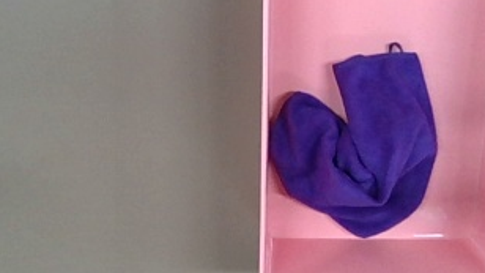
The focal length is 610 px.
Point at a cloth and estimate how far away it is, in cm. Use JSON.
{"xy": [359, 169], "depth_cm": 58.8}
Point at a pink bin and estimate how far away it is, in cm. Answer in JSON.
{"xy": [471, 2], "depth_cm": 58.2}
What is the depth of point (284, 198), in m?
0.646
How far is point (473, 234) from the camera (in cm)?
64.9
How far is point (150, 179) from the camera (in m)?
0.645
